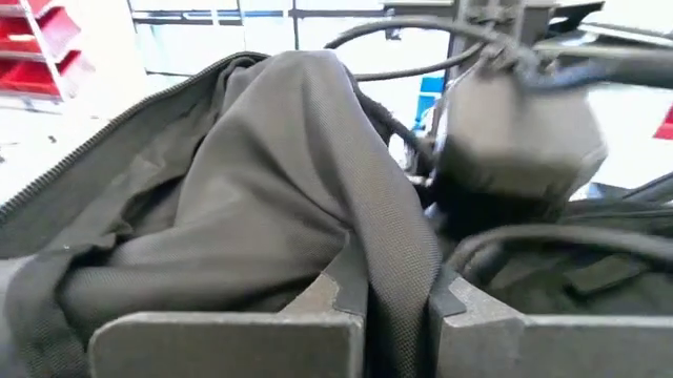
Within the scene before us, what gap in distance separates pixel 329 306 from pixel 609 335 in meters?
0.04

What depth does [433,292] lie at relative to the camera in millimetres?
68

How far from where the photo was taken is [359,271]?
0.08 meters

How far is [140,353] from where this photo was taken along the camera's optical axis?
35 millimetres

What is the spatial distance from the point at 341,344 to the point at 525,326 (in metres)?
0.02

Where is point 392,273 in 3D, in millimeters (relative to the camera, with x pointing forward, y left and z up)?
(76, -12, -18)

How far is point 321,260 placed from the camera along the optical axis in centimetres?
12.0

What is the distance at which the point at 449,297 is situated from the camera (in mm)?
65

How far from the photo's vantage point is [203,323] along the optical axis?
0.115ft

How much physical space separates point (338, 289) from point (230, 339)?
0.04 meters

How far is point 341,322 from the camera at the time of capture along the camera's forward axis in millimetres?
36

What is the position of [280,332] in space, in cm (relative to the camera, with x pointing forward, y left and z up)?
(3.5, 0.6, -1.4)

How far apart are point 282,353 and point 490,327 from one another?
0.02 m

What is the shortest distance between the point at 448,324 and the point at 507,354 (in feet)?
0.05

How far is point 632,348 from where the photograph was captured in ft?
0.12

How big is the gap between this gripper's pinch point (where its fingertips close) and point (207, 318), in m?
0.08

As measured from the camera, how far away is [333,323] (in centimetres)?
3.5

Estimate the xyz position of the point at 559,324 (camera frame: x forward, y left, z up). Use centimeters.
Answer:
(3.5, -2.3, -1.4)

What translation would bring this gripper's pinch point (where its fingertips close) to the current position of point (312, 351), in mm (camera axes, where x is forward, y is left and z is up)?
(-74, 13, 3)

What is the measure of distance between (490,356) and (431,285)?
32mm
